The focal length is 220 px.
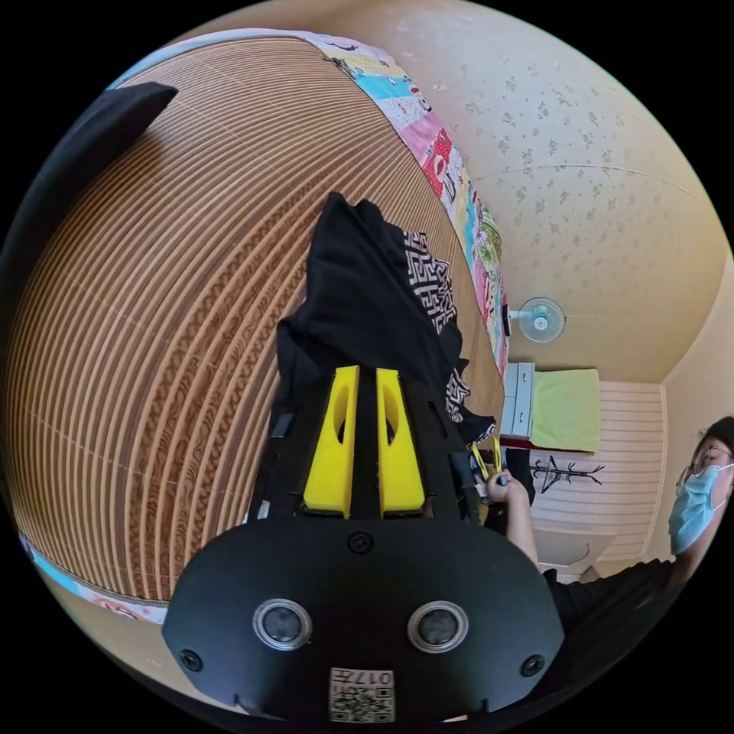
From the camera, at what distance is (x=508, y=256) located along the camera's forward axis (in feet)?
3.987

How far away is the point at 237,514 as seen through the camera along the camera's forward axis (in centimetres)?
14.0

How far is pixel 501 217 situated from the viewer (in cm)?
98.2

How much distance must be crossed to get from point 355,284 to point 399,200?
0.839ft

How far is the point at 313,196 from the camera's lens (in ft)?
0.601

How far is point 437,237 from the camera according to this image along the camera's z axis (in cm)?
43.8

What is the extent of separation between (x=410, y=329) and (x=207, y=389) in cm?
24.7

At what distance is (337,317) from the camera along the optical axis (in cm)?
20.7

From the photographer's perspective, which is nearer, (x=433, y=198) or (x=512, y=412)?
(x=433, y=198)

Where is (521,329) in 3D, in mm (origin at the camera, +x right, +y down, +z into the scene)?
(1191, -373, 1436)

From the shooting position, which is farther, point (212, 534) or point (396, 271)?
point (396, 271)

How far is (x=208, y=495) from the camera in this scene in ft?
0.403

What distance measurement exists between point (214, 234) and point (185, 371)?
4.19 inches

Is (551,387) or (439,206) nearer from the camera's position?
(439,206)

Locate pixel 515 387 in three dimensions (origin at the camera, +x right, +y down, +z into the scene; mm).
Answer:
(1683, 124, 2176)

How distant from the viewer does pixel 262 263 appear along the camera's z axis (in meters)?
0.155

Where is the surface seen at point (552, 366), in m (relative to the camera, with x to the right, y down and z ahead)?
(2.259, -0.123, 2.120)

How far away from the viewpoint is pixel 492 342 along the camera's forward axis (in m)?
1.066

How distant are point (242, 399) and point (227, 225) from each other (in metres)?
0.142

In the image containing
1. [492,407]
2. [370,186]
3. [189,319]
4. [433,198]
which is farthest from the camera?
[492,407]

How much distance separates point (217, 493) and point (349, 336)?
19.1 cm

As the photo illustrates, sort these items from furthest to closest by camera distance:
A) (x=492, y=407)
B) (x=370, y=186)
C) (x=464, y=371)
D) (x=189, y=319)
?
1. (x=492, y=407)
2. (x=464, y=371)
3. (x=370, y=186)
4. (x=189, y=319)

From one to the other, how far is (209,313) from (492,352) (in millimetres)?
1190
